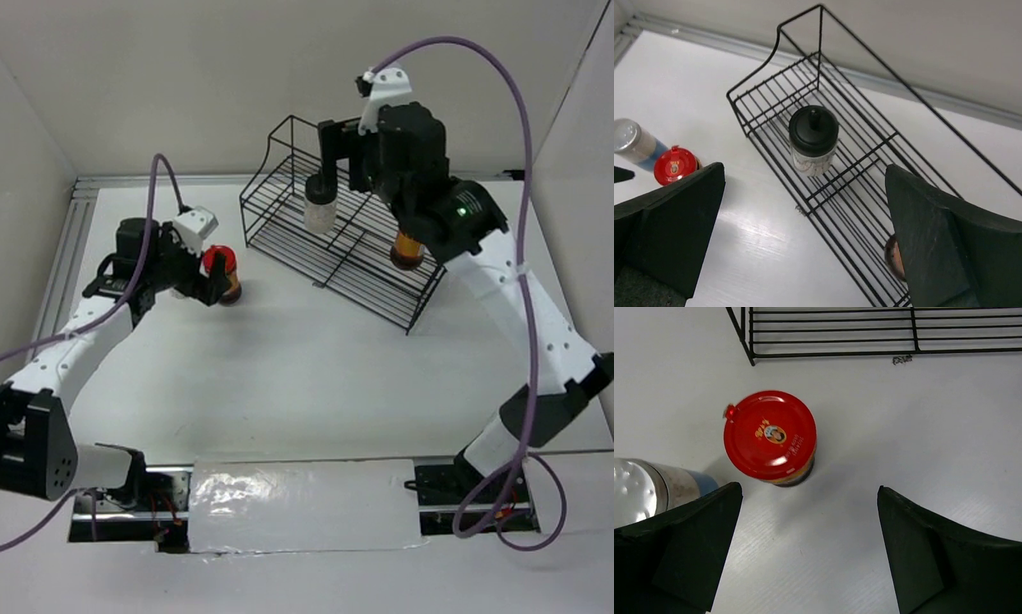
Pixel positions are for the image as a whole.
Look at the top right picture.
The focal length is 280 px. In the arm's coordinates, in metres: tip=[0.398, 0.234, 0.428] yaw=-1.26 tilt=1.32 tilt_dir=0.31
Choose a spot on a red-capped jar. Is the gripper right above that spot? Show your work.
Red-capped jar: pixel (675, 167)
Going straight down, the gripper lands at: (814, 241)
Gap right in the image ≈ -0.216 m
Gap up in the image ≈ 0.096 m
Image right, in the arm's axes = (cos(yaw), sin(yaw)) = (cos(-1.26), sin(-1.26)) = (0.306, -0.952)
Image up, in the arm's axes = (-sin(yaw), cos(yaw)) = (0.952, 0.306)
Move = gap right × image right + gap up × image up = -0.216 × (0.306, -0.952) + 0.096 × (0.952, 0.306) = (0.025, 0.235) m
Target = tip + move = (0.398, 0.234) + (0.025, 0.235) = (0.423, 0.469) m
Length of the move = √(0.025² + 0.235²) = 0.236 m
Lined up (within 0.02 m)? 0.236 ≥ 0.02, so no
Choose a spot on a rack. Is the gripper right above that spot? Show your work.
Rack: pixel (865, 173)
Going straight down, the gripper lands at: (814, 241)
Gap right in the image ≈ 0.105 m
Gap up in the image ≈ 0.131 m
Image right, in the arm's axes = (cos(yaw), sin(yaw)) = (cos(-1.26), sin(-1.26)) = (0.306, -0.952)
Image up, in the arm's axes = (-sin(yaw), cos(yaw)) = (0.952, 0.306)
Move = gap right × image right + gap up × image up = 0.105 × (0.306, -0.952) + 0.131 × (0.952, 0.306) = (0.157, -0.060) m
Target = tip + move = (0.398, 0.234) + (0.157, -0.060) = (0.555, 0.174) m
Length of the move = √(0.157² + (-0.060)²) = 0.168 m
Lined up (within 0.02 m)? 0.168 ≥ 0.02, so no
